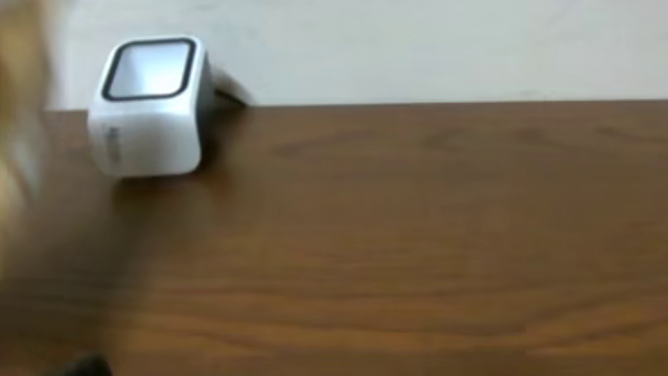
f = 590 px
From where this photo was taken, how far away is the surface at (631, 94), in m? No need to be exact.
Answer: approximately 0.58 m
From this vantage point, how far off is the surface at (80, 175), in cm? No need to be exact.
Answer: approximately 53 cm
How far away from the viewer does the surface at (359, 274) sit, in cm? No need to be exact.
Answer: approximately 38 cm
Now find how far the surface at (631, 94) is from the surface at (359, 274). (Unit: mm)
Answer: approximately 387 mm
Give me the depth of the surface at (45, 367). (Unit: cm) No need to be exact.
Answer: approximately 34 cm
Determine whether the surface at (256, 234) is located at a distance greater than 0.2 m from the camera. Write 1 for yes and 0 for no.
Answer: 1
